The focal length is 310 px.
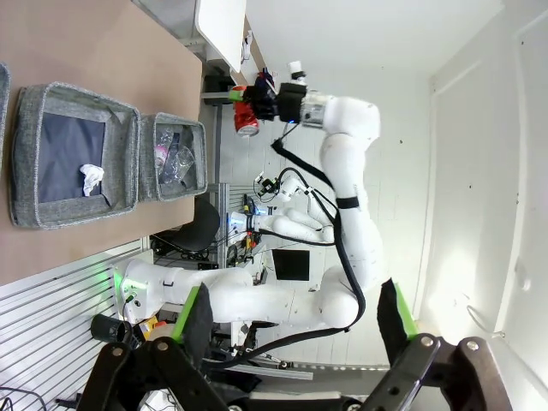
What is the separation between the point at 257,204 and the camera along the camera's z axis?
8.646ft

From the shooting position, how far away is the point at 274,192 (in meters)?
1.95

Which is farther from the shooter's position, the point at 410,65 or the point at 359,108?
the point at 410,65

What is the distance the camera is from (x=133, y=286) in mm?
873

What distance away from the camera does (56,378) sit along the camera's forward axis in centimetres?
55.3

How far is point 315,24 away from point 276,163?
1.81 meters

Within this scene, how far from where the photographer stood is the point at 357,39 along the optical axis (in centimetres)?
263.3

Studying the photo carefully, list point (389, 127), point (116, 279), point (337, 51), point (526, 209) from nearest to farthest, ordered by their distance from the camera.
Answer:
point (116, 279), point (526, 209), point (337, 51), point (389, 127)

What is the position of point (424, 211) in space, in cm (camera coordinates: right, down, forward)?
(176.8, 1.8, 346.5)

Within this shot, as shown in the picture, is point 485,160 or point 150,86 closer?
point 150,86

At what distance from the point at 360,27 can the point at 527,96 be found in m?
1.56

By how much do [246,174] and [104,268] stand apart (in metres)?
3.19

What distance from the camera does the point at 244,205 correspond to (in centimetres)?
240.1

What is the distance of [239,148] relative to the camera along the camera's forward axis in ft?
12.84

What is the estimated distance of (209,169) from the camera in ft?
12.47

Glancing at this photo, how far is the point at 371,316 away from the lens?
3.69 metres

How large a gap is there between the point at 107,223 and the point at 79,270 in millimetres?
205

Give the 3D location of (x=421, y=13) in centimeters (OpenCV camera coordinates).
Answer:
(113.2, -154.2, 190.8)

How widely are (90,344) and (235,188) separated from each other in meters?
1.69

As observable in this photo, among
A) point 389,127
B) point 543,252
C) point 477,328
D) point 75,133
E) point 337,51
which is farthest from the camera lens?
point 389,127

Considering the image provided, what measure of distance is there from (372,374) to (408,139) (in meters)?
3.10

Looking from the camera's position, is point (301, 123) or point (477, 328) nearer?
point (301, 123)

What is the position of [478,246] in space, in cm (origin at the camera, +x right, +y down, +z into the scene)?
(163.9, 29.9, 216.0)
